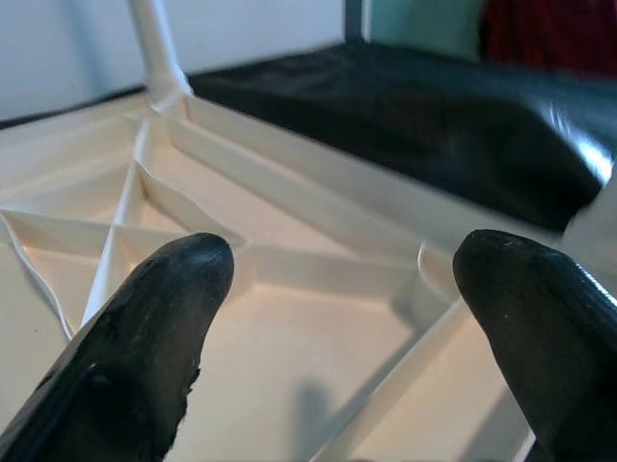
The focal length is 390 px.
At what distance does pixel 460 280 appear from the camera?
0.102 meters

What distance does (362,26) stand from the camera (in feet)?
2.604

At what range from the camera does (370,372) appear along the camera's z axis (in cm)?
17.2

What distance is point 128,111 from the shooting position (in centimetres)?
40.8

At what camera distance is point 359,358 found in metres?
0.179

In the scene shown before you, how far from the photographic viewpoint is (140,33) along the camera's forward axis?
1.395 ft

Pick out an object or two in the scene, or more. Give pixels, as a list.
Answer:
- X-shaped bracing (126, 221)

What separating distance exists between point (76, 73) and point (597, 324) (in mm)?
603

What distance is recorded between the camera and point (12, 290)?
0.207 metres

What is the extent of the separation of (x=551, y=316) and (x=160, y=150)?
1.244ft

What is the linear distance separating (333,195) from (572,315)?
210 millimetres

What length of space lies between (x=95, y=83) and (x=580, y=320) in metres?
0.600

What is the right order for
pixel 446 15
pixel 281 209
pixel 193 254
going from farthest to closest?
1. pixel 446 15
2. pixel 281 209
3. pixel 193 254

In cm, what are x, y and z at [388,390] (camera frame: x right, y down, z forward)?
(3.1, 6.6, 15.9)

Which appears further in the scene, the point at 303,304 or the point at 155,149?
the point at 155,149

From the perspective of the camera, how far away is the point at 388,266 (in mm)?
214

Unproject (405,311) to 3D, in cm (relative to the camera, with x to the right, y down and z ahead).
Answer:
(4.7, 4.3, 20.2)

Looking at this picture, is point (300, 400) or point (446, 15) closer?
point (300, 400)
